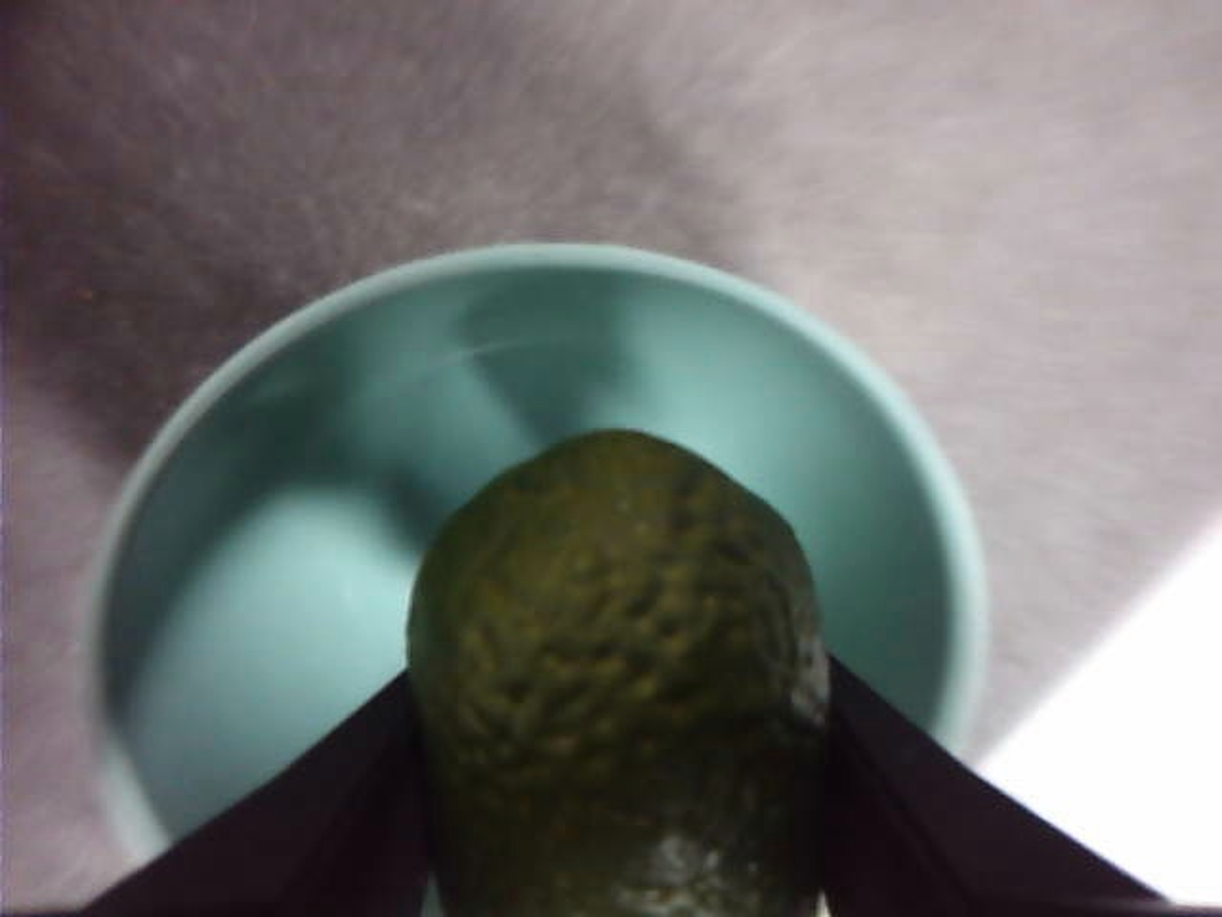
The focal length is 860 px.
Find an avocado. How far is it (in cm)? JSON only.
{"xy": [617, 654], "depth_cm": 7.7}
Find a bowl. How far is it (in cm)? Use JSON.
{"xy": [273, 524], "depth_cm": 15.6}
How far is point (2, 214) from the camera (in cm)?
14.4
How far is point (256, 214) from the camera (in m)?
0.149
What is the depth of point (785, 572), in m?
0.090
